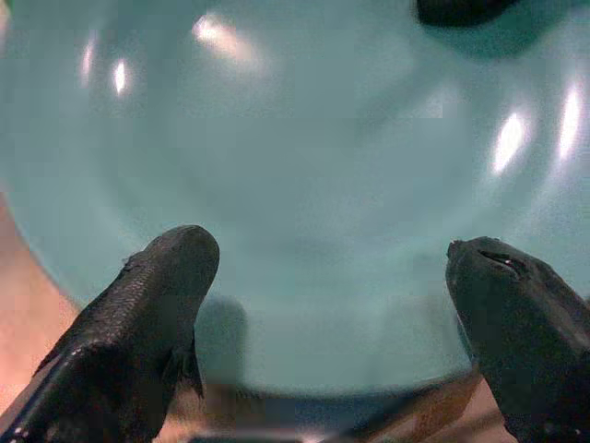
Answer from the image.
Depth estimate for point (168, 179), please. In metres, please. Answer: 0.139 m
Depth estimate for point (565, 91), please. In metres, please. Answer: 0.130 m
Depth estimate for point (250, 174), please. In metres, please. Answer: 0.138 m
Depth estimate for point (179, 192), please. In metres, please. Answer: 0.137 m
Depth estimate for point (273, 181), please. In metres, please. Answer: 0.137 m
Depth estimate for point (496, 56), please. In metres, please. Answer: 0.139 m
